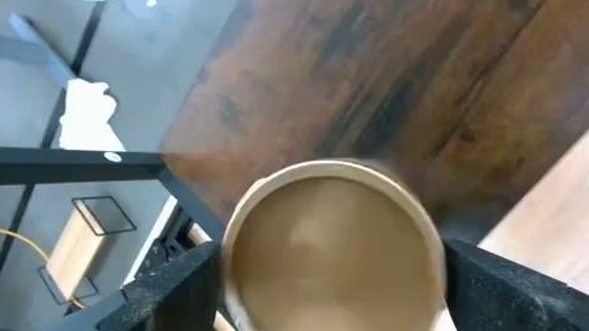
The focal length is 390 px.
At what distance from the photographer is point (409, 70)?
201 millimetres

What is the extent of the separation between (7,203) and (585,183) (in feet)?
8.430

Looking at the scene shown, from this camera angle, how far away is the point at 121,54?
66.28 inches

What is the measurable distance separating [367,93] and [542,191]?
0.154 metres

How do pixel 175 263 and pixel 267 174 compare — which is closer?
pixel 175 263

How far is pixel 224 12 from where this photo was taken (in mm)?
1424

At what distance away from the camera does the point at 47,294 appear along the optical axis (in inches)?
76.76

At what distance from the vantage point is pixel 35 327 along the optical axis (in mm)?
2012

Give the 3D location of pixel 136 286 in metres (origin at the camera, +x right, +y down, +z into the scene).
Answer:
(-0.031, 0.024, 0.076)

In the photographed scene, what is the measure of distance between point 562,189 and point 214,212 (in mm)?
235

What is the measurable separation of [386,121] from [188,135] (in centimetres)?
13.8

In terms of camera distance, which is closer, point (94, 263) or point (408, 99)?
point (408, 99)

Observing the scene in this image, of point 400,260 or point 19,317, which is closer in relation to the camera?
point 400,260

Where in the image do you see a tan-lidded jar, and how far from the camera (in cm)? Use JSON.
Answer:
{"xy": [330, 271], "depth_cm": 10.5}

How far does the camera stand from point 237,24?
252 millimetres

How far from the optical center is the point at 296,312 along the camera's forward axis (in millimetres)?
105

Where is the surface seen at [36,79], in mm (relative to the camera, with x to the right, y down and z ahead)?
(-1266, -423, 1943)

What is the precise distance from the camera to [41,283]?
1.973 m
